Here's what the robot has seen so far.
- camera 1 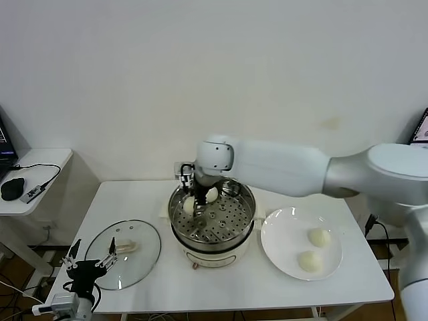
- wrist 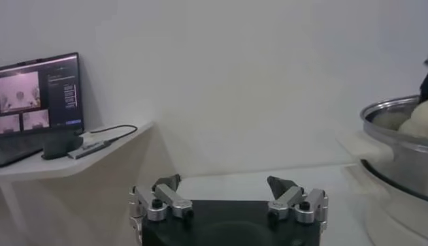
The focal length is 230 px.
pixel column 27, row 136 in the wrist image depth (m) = 0.742
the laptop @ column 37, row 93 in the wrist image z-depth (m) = 0.747
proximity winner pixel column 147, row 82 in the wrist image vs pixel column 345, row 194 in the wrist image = pixel column 345, row 194 in the wrist image
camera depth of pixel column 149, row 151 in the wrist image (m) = 0.747
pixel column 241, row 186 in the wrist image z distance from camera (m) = 0.609
